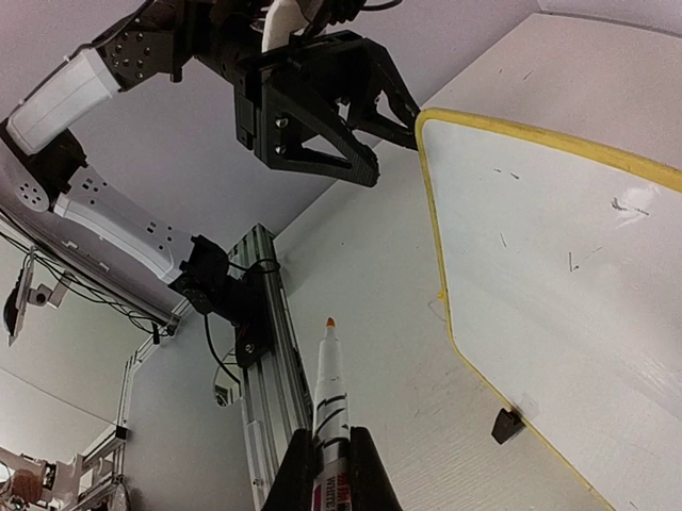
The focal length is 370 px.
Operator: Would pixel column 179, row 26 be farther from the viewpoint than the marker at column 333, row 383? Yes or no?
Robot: yes
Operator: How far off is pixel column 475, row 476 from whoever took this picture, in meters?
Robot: It's about 0.244m away.
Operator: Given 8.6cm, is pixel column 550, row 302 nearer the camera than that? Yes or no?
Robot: no
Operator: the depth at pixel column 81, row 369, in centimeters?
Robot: 126.2cm, roughly.
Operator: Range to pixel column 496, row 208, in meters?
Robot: 0.170m from the camera.
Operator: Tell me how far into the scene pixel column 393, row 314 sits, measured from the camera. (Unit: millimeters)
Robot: 403mm or so.
